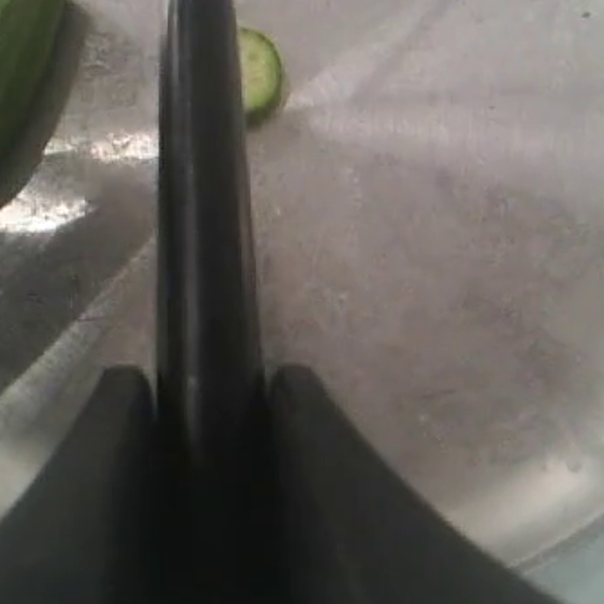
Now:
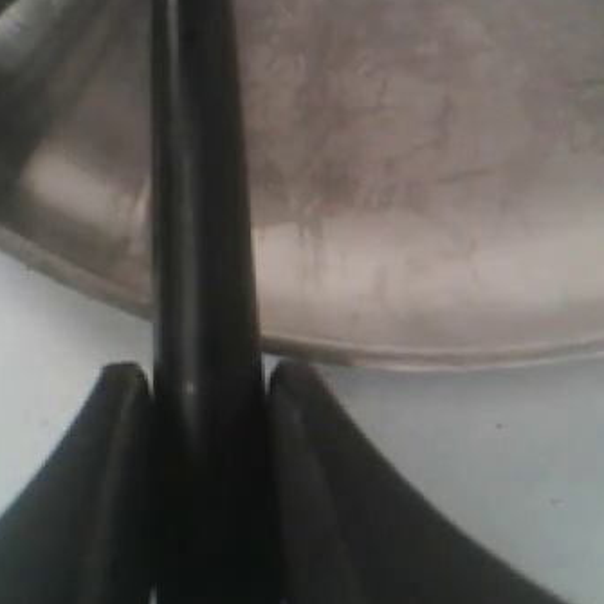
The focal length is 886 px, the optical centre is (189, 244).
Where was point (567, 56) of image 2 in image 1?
[418, 377]
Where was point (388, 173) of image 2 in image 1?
hidden
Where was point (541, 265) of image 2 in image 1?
hidden
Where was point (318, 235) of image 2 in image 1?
hidden
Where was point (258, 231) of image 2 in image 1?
hidden
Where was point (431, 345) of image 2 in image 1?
out of view
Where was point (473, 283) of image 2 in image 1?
hidden
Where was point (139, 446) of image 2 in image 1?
on the gripper
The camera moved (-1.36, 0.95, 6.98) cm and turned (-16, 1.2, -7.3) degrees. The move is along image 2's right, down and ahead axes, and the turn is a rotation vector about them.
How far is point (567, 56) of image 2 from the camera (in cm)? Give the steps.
Match in image 1: (418, 377)
Lens distortion: small
Without the rotation = (418, 377) rotated by (16, -1.2, 7.3) degrees = (394, 155)
Parallax in x = 394 - 567 = -173 px
Pixels from centre = 394 - 189 = 205 px
Depth = (focal length × move right - pixels from centre × move ahead) / parallax = (886 × (-1.36) - 205 × 6.98) / (-173) = (-1204.96 - 1430.9) / (-173) = -2635.86 / (-173) = 15.2 cm
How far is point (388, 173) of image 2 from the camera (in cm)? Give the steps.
Match in image 1: hidden, so can't triangulate
Depth ≈ 15.5 cm
